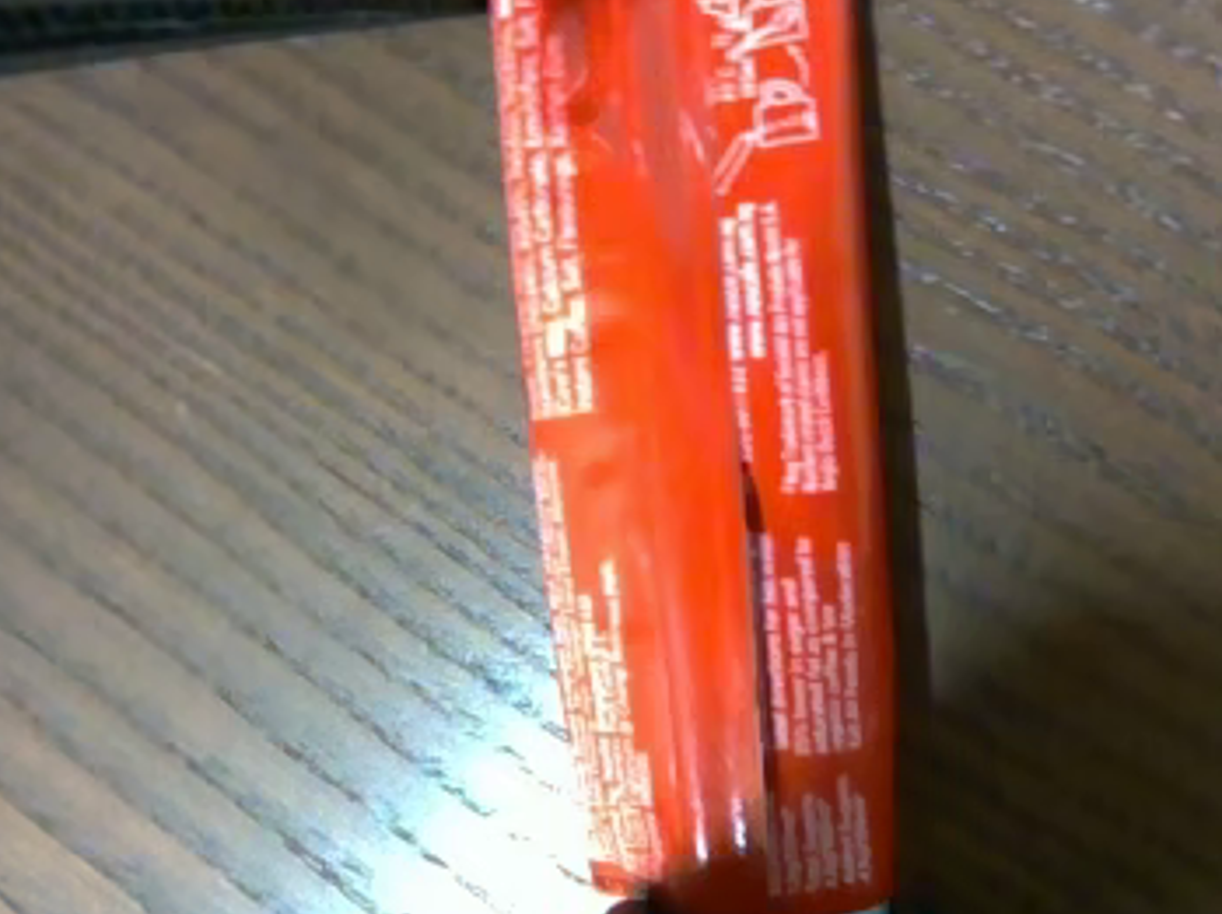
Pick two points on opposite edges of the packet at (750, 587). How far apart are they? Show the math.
Actual size ≈ 2.9 cm
Endpoints: (547, 598), (886, 580)
Size in the image = √((886 − 547)² + (598 − 580)²) = 339 px
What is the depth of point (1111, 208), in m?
0.090
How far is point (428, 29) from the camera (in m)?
0.101
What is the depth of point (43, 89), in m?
0.110
